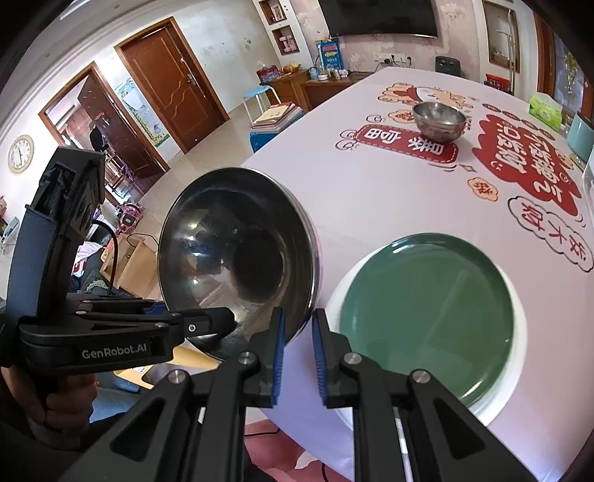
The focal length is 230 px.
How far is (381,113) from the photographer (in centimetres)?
44.2

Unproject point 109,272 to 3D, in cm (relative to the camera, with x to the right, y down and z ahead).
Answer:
(-141.2, 12.5, 126.3)

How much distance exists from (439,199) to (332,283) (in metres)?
0.20

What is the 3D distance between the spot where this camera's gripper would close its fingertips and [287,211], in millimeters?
66

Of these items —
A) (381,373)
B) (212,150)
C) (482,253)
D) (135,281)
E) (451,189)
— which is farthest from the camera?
(212,150)

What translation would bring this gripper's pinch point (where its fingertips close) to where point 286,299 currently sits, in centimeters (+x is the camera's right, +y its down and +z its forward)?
(-0.9, -0.6, 2.6)

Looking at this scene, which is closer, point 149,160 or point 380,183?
point 380,183

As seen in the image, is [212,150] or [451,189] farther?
[212,150]

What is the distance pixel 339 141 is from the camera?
41.4cm

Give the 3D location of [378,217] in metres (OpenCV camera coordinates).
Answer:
(0.108, -0.052, 0.290)

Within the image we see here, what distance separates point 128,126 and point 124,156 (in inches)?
36.89

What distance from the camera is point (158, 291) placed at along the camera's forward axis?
1360 mm

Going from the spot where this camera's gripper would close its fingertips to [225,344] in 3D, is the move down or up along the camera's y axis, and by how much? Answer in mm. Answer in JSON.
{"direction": "down", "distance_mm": 28}

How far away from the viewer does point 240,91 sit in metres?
2.88

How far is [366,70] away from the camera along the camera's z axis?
1677mm

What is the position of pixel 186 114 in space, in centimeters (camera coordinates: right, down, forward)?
(-164.4, -208.8, 257.4)

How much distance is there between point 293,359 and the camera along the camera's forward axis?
0.734 feet

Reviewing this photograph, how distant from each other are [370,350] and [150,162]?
3571 millimetres

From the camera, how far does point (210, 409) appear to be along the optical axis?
0.05 metres

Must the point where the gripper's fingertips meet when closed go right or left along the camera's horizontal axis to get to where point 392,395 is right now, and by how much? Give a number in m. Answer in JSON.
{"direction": "right", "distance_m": 0.031}

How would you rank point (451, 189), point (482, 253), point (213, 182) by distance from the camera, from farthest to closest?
1. point (451, 189)
2. point (482, 253)
3. point (213, 182)

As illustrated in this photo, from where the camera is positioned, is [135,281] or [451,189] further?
[135,281]

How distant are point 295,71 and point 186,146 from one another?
188.2 centimetres

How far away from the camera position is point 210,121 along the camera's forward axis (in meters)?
2.89

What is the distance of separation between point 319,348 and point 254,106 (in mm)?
3331

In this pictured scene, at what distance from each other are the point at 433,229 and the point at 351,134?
28.1 centimetres

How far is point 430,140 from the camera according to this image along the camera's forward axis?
1.137 feet
